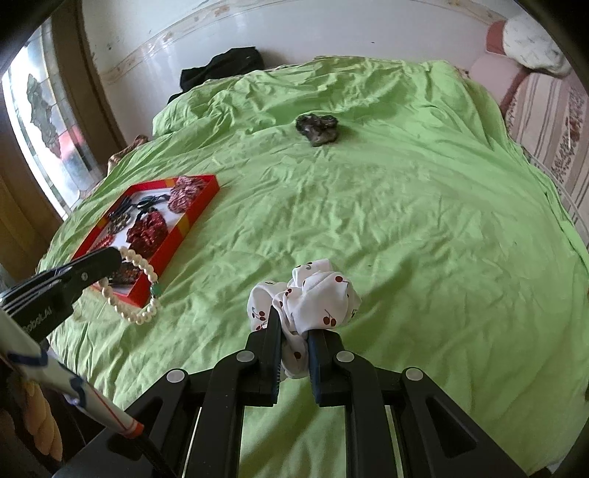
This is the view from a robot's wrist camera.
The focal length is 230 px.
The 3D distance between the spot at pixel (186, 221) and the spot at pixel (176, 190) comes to 8.8 cm.
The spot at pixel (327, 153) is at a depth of 41.5 cm.
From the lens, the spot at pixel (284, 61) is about 63.5 cm away.
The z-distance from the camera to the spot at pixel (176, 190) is 35.8 cm.
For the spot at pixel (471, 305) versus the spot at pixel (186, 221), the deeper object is the spot at pixel (186, 221).
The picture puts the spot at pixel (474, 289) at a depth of 18.4 cm.
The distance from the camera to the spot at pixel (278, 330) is 9.8 cm.
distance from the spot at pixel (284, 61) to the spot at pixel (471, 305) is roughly 93.6 cm
